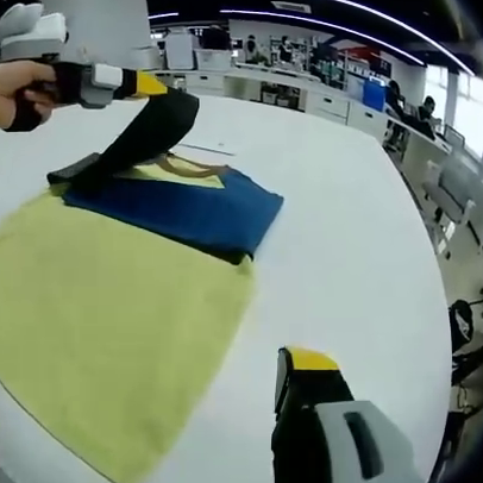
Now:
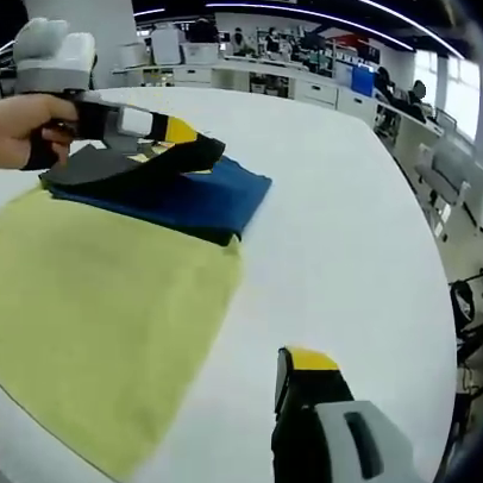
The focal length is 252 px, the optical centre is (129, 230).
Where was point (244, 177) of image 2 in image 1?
[256, 194]
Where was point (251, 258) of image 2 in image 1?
[263, 277]
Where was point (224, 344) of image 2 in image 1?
[232, 361]
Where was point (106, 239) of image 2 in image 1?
[118, 250]
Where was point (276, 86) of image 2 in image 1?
[287, 95]
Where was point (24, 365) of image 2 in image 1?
[33, 374]
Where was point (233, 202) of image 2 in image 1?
[245, 220]
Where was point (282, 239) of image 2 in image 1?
[292, 258]
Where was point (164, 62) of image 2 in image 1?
[177, 67]
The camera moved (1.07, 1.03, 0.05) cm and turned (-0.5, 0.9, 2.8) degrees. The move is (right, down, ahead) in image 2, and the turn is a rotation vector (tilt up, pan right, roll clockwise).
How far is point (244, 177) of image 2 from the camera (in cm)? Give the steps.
In image 1: (256, 194)
Lens distortion: too large to triangulate
Estimated depth ~ 33.1 cm
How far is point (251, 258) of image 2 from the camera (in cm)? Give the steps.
In image 1: (263, 277)
Lens distortion: too large to triangulate
Estimated depth ~ 23.0 cm
